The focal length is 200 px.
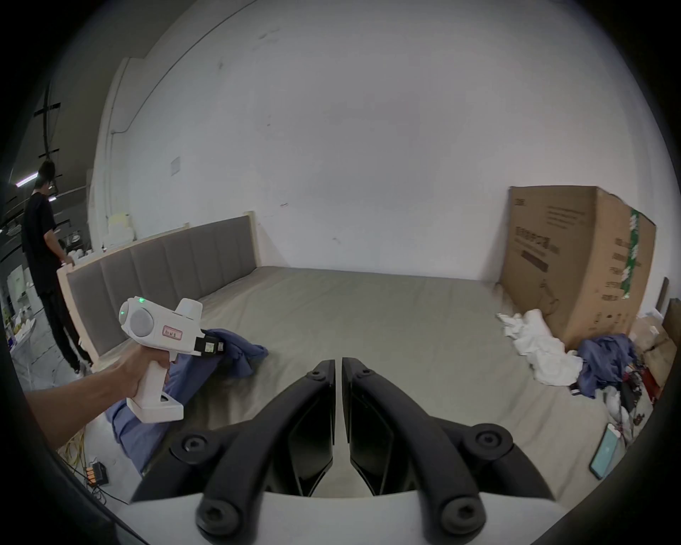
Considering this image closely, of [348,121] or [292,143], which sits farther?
[292,143]

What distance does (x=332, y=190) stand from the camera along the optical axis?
1033mm

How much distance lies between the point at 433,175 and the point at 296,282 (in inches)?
34.13

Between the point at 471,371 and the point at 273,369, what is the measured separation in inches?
19.78

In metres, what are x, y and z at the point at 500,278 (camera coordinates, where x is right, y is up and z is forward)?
(0.850, -0.028, 0.854)

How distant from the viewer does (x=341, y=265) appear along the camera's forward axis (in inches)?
45.75

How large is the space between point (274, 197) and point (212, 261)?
53.8cm

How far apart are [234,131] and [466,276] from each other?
69.71 inches

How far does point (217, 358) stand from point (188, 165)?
1.902 metres

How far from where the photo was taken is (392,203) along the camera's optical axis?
953 millimetres

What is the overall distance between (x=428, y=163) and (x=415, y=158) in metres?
0.068

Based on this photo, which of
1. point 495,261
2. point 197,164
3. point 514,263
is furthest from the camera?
point 197,164

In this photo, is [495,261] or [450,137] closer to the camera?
[450,137]

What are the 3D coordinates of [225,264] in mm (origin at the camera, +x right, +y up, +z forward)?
(-668, 47, 1048)

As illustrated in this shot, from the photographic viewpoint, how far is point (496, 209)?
775 mm

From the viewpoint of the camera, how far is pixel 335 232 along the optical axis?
1.110 meters

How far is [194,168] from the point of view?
1324 mm

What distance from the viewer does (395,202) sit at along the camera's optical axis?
3.108 feet

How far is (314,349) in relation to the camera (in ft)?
1.761

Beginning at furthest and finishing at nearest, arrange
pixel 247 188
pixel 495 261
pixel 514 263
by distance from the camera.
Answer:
pixel 247 188 → pixel 495 261 → pixel 514 263

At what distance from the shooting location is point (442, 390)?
1.195 ft

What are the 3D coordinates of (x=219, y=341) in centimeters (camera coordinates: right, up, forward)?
(-26.8, -15.2, 37.8)

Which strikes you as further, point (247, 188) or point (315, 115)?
point (247, 188)
